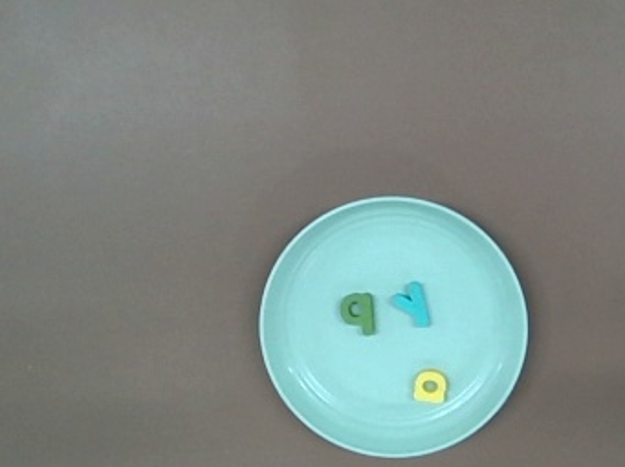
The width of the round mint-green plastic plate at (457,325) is 19.9 cm.
